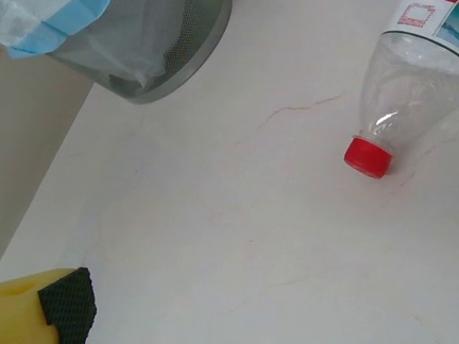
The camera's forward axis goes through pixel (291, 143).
**What is the position of the wider bottle relative to the gripper's fingertip point, as x, y, z in centimetres with camera axes x right, y down, z forward?**
(11.2, -12.3, 19.7)

